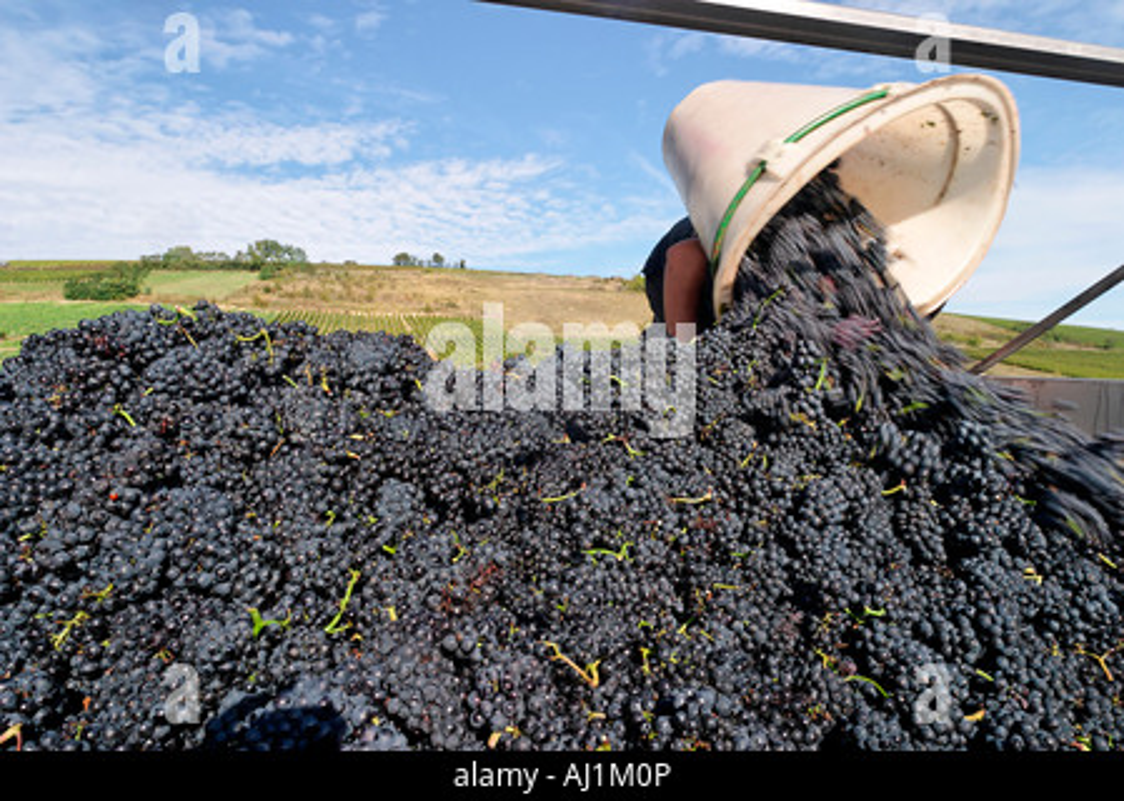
- Please report the distance between the lens and the person behind bucket. Answer in a sentence.
- It's about 142 cm away.
- Say the depth of point [148, 647]. Answer in a sentence.
- I'd estimate 76 cm.
- Checking: how far is point [1010, 659] from my camera right now? Answer in a sentence.
- The camera is 82 cm from point [1010, 659].
- How far away from the viewer does point [506, 632] sit? Tell me briefly.
- About 80 cm.
- depth of point [541, 672]
Tell me briefly.
- 77 cm or so.
- I need the actual distance from point [1010, 659] to the person behind bucket at [679, 281], not the on-screen one. Tell me briefly.
- Best guess: 86 cm.
